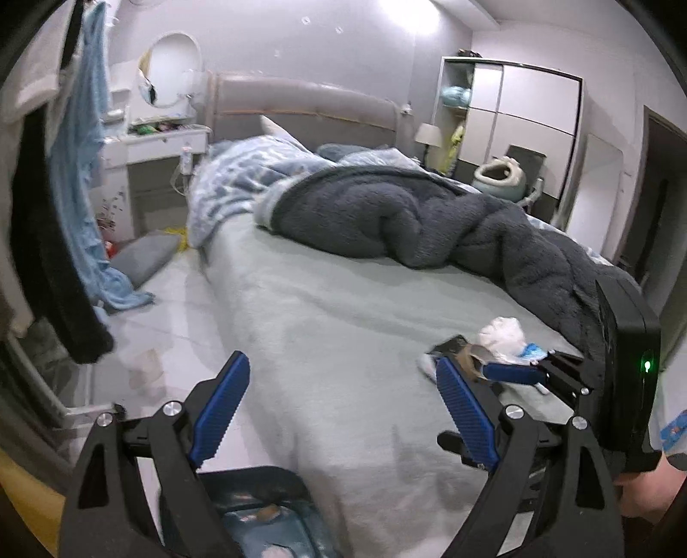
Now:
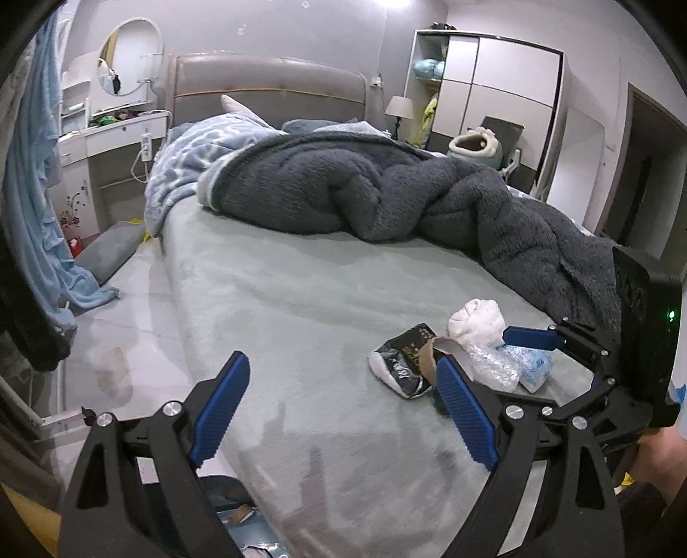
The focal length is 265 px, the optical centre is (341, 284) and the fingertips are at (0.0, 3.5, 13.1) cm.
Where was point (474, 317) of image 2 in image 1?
[499, 331]
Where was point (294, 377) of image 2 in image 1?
[361, 376]
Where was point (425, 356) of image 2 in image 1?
[463, 360]
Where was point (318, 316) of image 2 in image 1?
[375, 328]
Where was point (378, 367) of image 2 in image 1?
[427, 366]
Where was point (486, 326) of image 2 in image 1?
[509, 337]
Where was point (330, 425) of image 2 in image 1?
[386, 417]
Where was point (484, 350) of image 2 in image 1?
[508, 356]
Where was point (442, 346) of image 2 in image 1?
[476, 352]
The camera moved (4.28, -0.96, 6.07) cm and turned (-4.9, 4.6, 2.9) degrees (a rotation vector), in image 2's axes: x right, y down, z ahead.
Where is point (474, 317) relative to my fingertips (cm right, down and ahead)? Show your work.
Same point in image 1: (499, 331)
Lens distortion: too large to triangulate
Depth by eye ≈ 24.9 cm
Right of the camera ≈ 13.8 cm
Down from the camera ≈ 3.5 cm
Offset = (right, down, depth) - fingertips = (13.8, 3.5, 24.9) - (0.0, 3.5, 13.1) = (13.8, 0.0, 11.8) cm
Would the fingertips close on that exact spot? no
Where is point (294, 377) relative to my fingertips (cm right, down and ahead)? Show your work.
Same point in image 1: (361, 376)
Lens distortion: too large to triangulate
Depth by eye ≈ 21.5 cm
Right of the camera ≈ -4.0 cm
Down from the camera ≈ 8.0 cm
Offset = (right, down, depth) - fingertips = (-4.0, 8.0, 21.5) - (0.0, 3.5, 13.1) = (-4.0, 4.5, 8.4) cm
Would the fingertips close on that exact spot? no
